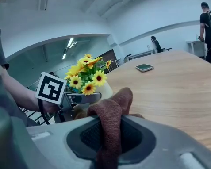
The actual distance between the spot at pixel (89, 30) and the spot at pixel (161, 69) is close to 2.93 m.
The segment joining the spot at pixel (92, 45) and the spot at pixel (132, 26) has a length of 2.98 m.
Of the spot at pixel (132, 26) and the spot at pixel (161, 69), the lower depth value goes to the spot at pixel (161, 69).
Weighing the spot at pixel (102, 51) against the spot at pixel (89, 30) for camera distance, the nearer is the spot at pixel (89, 30).
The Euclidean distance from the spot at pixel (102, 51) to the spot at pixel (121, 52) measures 1.42 m.
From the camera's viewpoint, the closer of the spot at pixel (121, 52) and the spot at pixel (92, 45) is the spot at pixel (121, 52).
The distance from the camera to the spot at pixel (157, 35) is 1.79 m.
